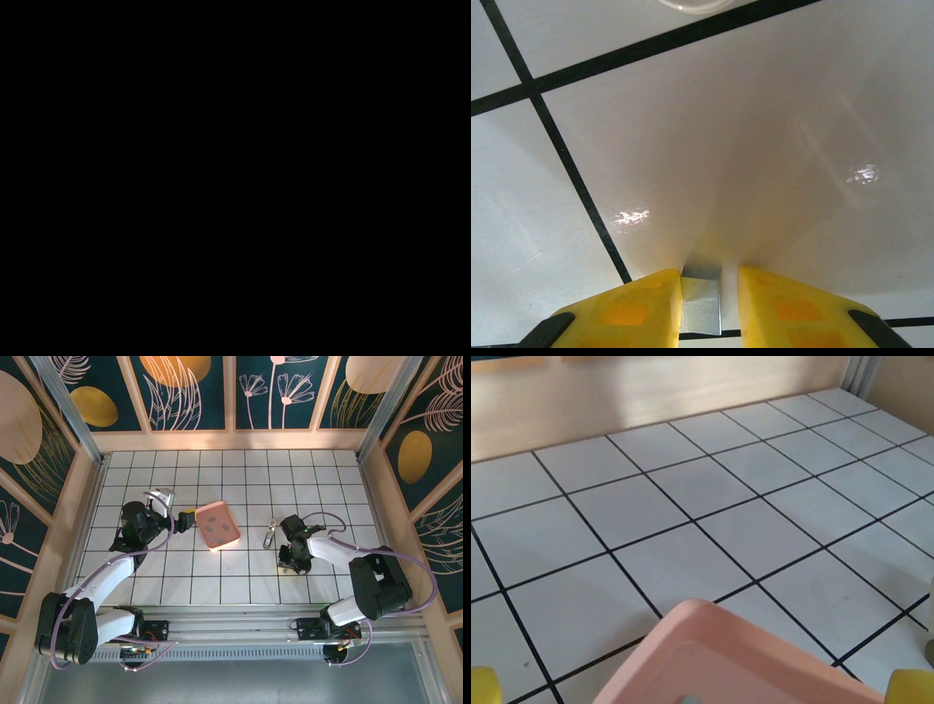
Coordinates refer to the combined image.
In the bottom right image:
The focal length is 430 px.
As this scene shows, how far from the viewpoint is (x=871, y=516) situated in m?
0.520

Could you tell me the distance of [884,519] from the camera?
1.703 feet

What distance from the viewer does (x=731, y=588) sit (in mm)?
394

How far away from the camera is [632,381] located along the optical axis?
55.7cm

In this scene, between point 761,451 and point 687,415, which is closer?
point 761,451

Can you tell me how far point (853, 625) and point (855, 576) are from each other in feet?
0.213

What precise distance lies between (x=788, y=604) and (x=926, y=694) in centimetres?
31.4

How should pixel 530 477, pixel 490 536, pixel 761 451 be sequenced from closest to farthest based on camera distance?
pixel 490 536, pixel 530 477, pixel 761 451

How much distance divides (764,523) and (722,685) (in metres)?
0.209

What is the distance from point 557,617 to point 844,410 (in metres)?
0.616

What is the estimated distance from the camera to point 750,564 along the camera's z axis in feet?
1.386

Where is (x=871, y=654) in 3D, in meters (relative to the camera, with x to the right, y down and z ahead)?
(0.141, 0.104, 0.362)

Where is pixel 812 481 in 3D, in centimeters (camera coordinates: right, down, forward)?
(14.1, -6.1, 55.8)

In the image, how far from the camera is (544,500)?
0.450 meters

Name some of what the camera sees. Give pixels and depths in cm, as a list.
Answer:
- tray [666,634]: 31.4 cm

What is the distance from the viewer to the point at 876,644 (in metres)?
0.371

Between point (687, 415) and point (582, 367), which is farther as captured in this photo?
point (687, 415)

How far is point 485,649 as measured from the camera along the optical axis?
31.0 cm
